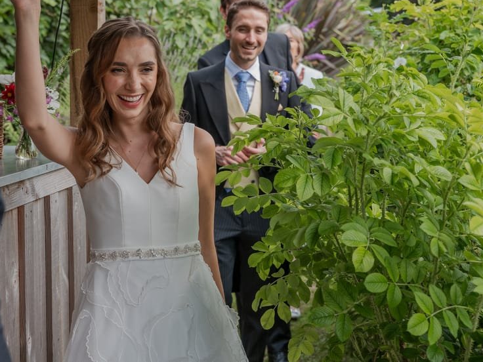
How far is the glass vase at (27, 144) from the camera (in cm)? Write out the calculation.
Endpoints: (25, 129), (25, 160)
Physical size ≈ 13.6 cm
Size in pixels = 160 - 129 = 31 px
Focal length ≈ 730 px
Distance from the camera = focal length * physical size / size in pixels = 730 * 13.6 / 31 = 320.3 cm
